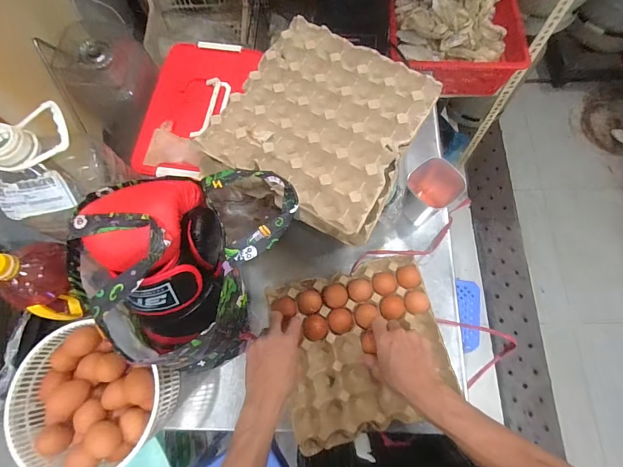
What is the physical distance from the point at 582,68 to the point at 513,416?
5.310 feet

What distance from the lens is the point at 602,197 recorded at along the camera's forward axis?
4.903 ft

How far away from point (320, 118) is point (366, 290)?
0.317m

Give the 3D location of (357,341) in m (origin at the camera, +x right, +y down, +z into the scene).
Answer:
(0.088, 0.204, 0.651)

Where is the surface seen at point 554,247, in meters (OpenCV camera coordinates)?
(1.044, 0.062, 1.457)

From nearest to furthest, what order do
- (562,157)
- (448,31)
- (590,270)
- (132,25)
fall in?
(448,31), (132,25), (590,270), (562,157)

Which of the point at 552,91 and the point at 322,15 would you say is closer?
the point at 322,15

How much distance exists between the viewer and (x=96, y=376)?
0.538 meters

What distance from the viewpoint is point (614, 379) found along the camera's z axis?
129.2cm

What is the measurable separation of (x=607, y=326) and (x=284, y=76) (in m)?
1.564

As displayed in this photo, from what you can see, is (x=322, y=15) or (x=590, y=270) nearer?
(x=322, y=15)

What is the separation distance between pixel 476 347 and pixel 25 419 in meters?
1.184

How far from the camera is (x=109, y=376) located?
540 mm

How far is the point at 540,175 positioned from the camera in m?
1.524

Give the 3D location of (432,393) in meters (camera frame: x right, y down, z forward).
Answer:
(0.162, 0.214, 0.458)

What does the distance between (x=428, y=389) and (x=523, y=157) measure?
5.001ft

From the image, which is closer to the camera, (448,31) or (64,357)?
(64,357)

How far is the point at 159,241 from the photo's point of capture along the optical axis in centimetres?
38.4

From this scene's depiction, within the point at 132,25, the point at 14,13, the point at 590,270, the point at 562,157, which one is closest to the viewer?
the point at 14,13

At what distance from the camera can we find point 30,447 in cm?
54.7

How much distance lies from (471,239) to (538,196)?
364 millimetres

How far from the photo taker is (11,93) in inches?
19.98

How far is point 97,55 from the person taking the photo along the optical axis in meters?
0.632
